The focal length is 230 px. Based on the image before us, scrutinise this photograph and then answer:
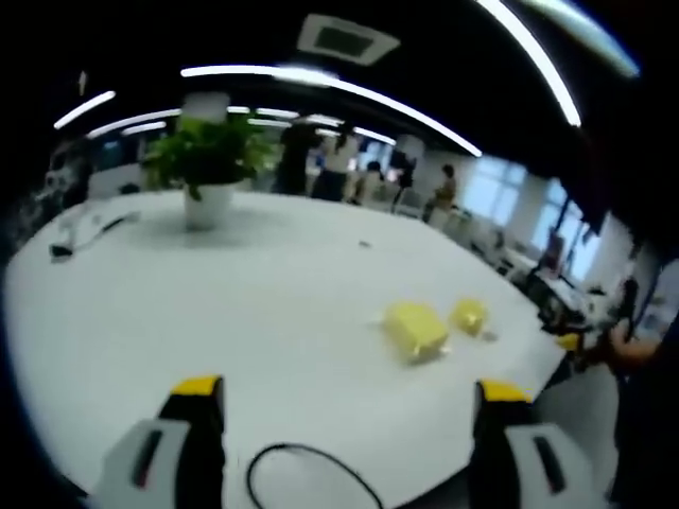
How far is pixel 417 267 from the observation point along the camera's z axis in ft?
2.098

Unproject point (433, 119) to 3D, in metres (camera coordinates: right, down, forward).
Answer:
(1.726, -3.209, 3.508)

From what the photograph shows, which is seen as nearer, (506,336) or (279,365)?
(279,365)

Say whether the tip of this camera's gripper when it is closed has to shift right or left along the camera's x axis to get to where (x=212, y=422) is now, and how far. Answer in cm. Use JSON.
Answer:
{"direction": "left", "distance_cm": 5.2}

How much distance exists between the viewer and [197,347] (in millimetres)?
217

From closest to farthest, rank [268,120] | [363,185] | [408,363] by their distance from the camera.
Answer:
[408,363] < [363,185] < [268,120]

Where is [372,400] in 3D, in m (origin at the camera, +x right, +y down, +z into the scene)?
(0.028, 0.147, 0.232)

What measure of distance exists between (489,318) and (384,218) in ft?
2.527

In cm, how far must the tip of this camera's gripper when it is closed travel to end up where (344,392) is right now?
13.8

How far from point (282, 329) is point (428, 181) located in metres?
6.233

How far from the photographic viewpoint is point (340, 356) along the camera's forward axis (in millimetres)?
280

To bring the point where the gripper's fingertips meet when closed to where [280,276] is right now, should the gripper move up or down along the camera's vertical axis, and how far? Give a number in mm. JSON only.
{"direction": "up", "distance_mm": 49}

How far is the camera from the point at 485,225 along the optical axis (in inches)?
154.59

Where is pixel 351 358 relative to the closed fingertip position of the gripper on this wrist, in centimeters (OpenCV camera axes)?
(0.6, 6.1, 15.8)

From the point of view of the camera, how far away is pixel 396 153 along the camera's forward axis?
322.0 centimetres

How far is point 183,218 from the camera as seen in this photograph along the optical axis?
512mm

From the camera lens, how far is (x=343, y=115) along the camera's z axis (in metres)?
4.484

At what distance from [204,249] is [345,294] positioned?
0.322m

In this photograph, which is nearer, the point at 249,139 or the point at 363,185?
the point at 249,139

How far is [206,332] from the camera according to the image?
9.51 inches

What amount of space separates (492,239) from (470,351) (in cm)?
446.1

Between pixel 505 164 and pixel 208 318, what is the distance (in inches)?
214.81

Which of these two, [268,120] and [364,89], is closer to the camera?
[364,89]

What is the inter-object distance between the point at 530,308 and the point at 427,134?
570.8 centimetres

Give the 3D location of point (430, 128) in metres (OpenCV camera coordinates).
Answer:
(2.058, -3.732, 4.500)

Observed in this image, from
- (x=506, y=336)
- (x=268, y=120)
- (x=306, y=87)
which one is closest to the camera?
(x=506, y=336)

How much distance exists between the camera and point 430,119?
349.7 cm
